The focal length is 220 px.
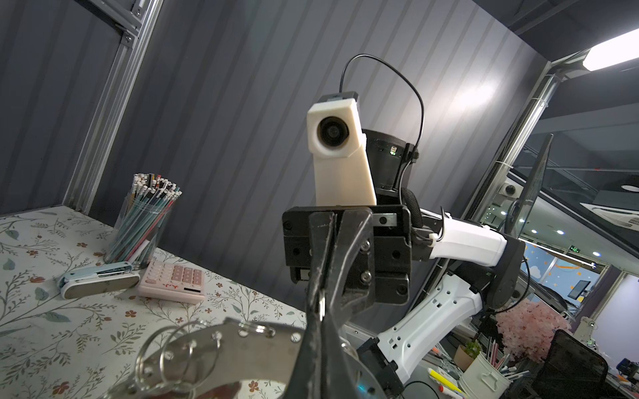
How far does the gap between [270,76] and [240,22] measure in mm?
140

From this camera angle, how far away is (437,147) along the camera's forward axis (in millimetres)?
659

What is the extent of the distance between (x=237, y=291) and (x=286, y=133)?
0.420 m

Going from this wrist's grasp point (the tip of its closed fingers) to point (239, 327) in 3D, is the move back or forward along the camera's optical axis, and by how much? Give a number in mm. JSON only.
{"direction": "forward", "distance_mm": 29}

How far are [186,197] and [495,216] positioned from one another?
914 mm

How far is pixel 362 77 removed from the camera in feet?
2.010

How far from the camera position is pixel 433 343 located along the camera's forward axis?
388 mm

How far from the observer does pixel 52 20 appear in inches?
16.10

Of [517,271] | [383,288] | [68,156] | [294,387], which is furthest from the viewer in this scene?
[68,156]

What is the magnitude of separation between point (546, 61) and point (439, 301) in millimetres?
737

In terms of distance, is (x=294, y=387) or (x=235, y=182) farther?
(x=235, y=182)

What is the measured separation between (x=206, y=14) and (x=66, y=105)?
0.372 metres

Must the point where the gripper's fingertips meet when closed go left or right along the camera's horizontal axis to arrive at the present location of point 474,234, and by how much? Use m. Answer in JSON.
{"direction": "right", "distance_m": 0.238}

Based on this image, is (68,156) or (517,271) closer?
(517,271)

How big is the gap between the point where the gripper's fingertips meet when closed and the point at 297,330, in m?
0.039

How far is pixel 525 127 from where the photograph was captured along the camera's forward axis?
64.4 centimetres

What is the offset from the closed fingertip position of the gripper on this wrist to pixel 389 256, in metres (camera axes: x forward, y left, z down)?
(0.078, -0.055, -0.010)

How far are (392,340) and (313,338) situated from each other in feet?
1.273

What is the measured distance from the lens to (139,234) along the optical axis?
0.472 metres

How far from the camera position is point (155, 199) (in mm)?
462

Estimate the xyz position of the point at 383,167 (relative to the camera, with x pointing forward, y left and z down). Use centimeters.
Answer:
(23.1, -6.6, -3.1)

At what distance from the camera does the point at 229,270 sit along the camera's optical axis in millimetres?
674

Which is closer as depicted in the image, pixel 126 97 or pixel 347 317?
pixel 347 317

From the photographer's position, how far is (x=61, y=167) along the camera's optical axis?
541 mm

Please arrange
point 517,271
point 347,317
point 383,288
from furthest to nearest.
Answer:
point 517,271 → point 383,288 → point 347,317

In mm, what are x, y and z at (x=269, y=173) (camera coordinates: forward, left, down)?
(637, 143, -69)

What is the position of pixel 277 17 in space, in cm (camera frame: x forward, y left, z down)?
(57.5, 10.9, -43.8)
